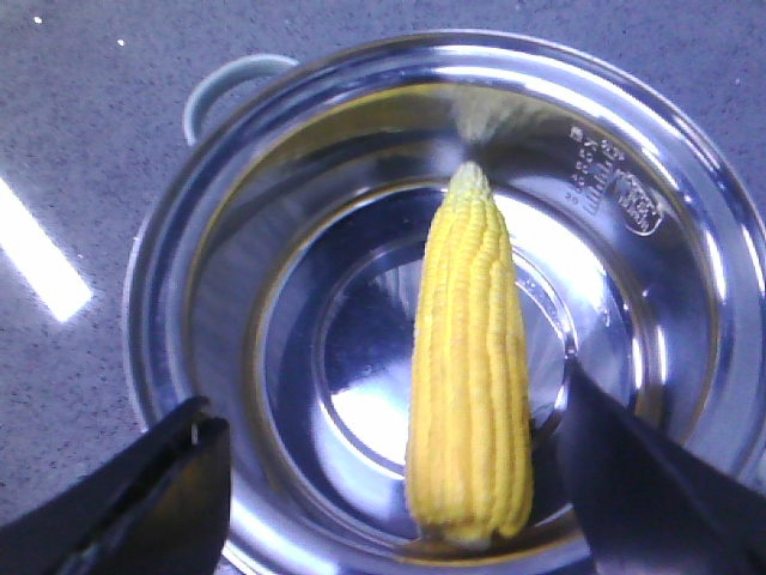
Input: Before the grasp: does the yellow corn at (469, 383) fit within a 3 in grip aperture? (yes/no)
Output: yes
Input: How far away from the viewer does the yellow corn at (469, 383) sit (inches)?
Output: around 9.1 in
